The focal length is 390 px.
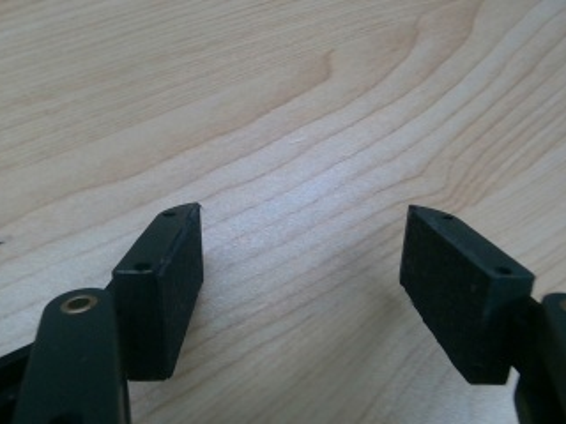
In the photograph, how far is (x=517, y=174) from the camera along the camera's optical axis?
0.141 m

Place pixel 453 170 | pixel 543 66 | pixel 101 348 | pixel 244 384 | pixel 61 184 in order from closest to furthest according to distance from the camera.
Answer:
pixel 101 348, pixel 244 384, pixel 61 184, pixel 453 170, pixel 543 66

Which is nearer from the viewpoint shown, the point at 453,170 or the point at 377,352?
the point at 377,352

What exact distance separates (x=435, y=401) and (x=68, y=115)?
14.2 cm

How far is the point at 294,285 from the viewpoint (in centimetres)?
10.9

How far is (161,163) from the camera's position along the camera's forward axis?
0.123 meters

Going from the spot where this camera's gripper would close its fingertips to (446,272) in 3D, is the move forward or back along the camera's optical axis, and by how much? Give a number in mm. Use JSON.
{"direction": "back", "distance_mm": 33}

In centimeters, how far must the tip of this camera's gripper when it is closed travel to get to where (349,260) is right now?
1.7

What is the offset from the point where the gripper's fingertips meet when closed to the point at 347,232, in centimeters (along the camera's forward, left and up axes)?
(0.6, -1.5, 0.1)

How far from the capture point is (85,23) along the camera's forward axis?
0.152 m

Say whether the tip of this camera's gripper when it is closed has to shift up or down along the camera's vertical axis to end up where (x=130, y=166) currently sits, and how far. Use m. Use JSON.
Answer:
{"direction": "up", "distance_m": 0.022}

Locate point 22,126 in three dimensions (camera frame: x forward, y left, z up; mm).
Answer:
(123, 87, 29)

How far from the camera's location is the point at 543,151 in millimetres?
148

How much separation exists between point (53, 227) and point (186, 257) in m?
0.055

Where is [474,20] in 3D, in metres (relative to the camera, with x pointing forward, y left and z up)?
(0.187, -0.092, 0.092)

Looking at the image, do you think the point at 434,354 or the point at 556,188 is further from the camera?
the point at 556,188

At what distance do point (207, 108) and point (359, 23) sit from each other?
0.284ft

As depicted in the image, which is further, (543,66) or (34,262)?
(543,66)

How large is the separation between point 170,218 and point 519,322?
70mm

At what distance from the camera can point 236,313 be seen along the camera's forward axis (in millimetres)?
102

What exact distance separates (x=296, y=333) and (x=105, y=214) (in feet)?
0.214

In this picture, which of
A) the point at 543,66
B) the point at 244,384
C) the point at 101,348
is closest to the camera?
the point at 101,348

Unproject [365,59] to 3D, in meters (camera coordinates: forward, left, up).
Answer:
(0.162, -0.034, 0.064)

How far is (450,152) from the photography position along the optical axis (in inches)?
5.56

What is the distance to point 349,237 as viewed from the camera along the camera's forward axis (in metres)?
0.119

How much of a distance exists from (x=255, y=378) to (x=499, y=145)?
0.121 m

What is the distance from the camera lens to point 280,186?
12.5cm
